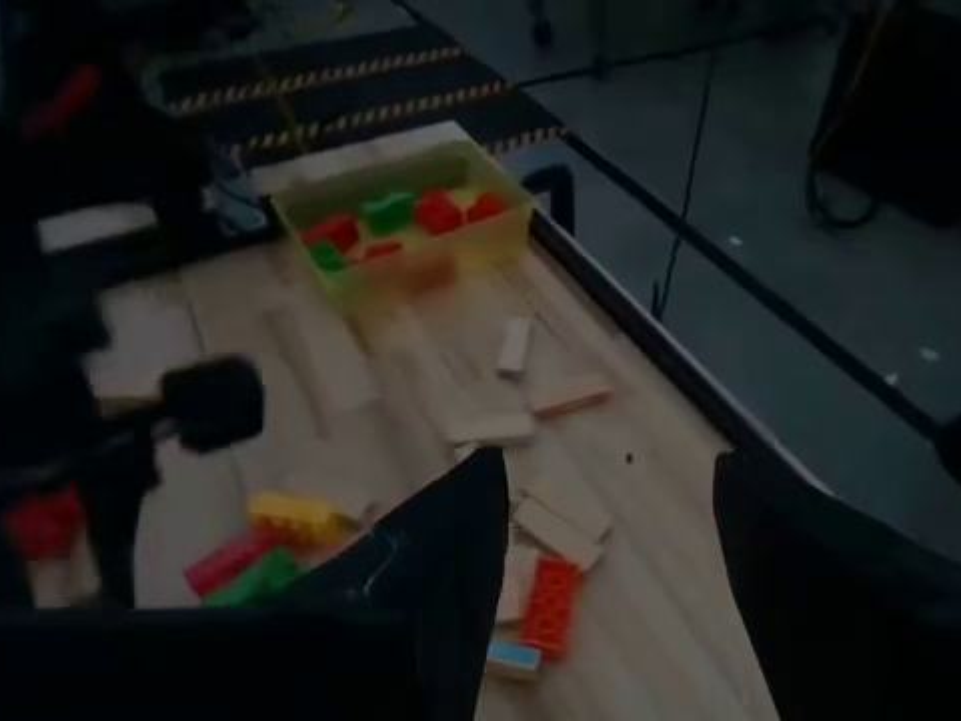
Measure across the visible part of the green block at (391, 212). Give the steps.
True span ≈ 6.4 cm
Opposite edges: (365, 223), (414, 204)
Span in pixels = sqrt((414 - 365)^2 + (223 - 204)^2) = 53 px
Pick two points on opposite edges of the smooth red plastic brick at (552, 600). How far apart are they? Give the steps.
True span ≈ 6.4 cm
Opposite edges: (542, 649), (561, 559)
Span in pixels = sqrt((561 - 542)^2 + (649 - 559)^2) = 92 px
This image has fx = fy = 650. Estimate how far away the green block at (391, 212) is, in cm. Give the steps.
Depth = focal length * true span / span in pixels = 650 * 6.4 / 53 = 78.5 cm
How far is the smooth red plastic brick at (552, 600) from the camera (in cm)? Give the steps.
Depth = focal length * true span / span in pixels = 650 * 6.4 / 92 = 45.2 cm
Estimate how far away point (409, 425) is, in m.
0.594
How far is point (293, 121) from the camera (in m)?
2.793
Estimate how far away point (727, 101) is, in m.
3.000
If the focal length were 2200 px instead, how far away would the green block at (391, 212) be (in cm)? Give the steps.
Depth = focal length * true span / span in pixels = 2200 * 6.4 / 53 = 265.7 cm
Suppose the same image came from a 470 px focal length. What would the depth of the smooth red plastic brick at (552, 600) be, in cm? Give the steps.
Depth = focal length * true span / span in pixels = 470 * 6.4 / 92 = 32.7 cm
